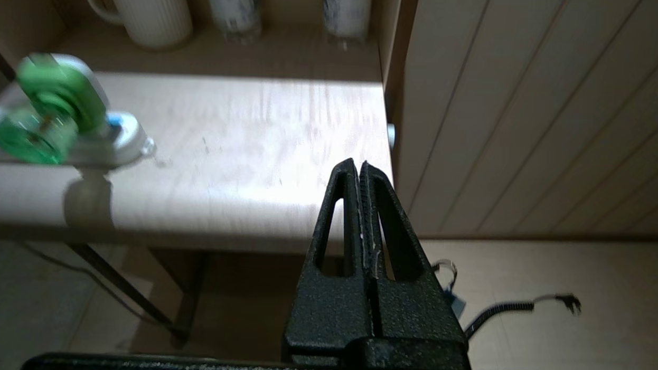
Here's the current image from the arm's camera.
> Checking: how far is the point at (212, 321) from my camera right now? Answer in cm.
96.2 cm
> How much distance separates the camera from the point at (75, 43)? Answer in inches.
19.0 in
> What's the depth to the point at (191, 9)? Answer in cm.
51.8 cm
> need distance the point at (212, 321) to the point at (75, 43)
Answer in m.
0.767 m
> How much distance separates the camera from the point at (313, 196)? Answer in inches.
13.2 in
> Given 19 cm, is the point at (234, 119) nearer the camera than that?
No
